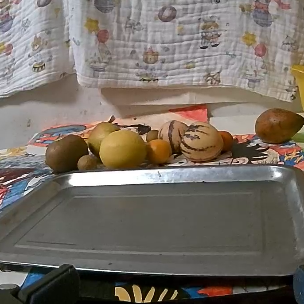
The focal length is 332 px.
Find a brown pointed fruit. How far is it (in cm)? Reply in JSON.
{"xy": [277, 125], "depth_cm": 45.7}
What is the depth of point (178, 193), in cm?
35.0
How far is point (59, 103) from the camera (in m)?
0.691
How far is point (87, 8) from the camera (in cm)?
54.1
